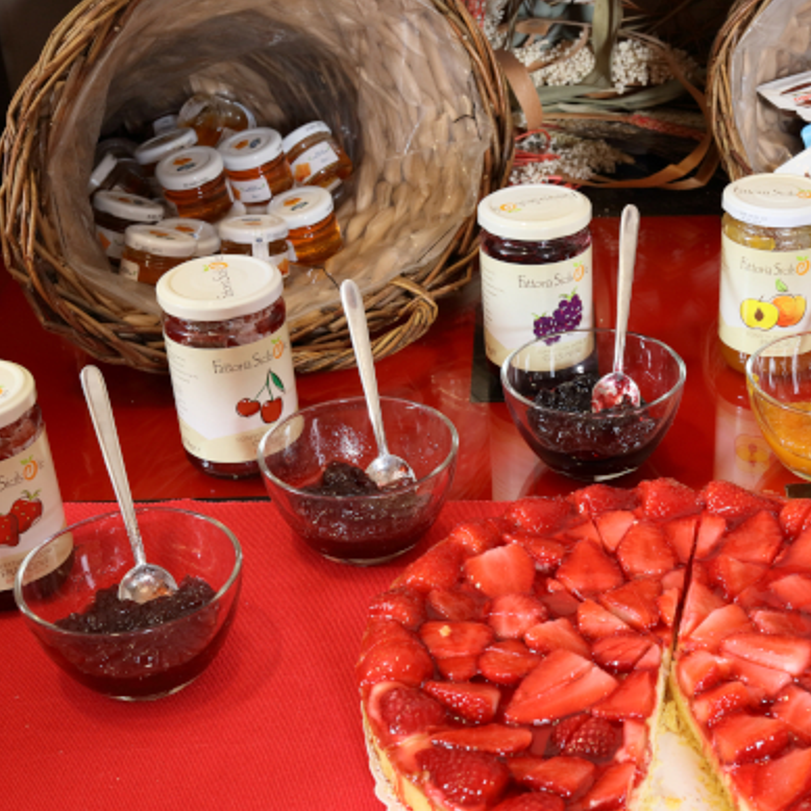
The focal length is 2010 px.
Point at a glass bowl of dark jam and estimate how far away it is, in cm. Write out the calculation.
Location: (132, 628)
Opposite edges: (26, 618), (240, 582)
Span in the image = √((240 − 26)² + (618 − 582)²) = 217 px
Real span ≈ 10.0 cm
Distance = focal length × real span ÷ span in the image = 2010 × 10.0 ÷ 217 = 92.6 cm
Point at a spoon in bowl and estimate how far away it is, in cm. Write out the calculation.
Location: (115, 468)
Opposite edges: (88, 367), (151, 599)
Span in the image = √((151 − 88)² + (599 − 367)²) = 240 px
Real span ≈ 11.2 cm
Distance = focal length × real span ÷ span in the image = 2010 × 11.2 ÷ 240 = 93.8 cm
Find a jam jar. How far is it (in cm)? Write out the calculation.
Location: (228, 357)
Opposite edges: (222, 255), (232, 476)
Span in the image = √((232 − 222)² + (476 − 255)²) = 221 px
Real span ≈ 11.4 cm
Distance = focal length × real span ÷ span in the image = 2010 × 11.4 ÷ 221 = 103.7 cm
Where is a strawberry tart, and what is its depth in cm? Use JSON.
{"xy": [651, 630], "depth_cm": 92.3}
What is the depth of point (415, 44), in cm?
119.7
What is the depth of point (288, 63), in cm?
133.1
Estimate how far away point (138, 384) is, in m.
1.193
